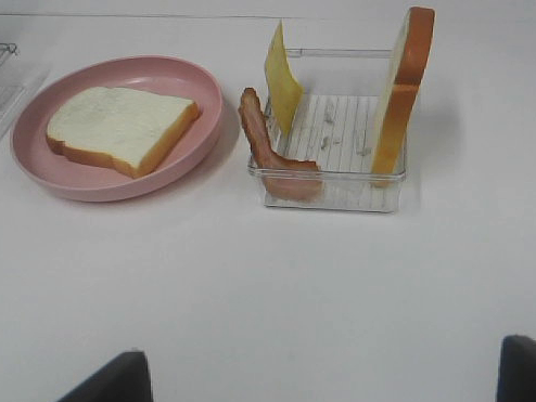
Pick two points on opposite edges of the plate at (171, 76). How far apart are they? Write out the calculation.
True size ≈ 19.9 cm
Opposite edges: (12, 152), (222, 107)
Apparent size = √((222 − 12)² + (152 − 107)²) = 215 px
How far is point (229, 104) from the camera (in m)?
0.592
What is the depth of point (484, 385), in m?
0.370
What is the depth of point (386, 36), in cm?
66.4
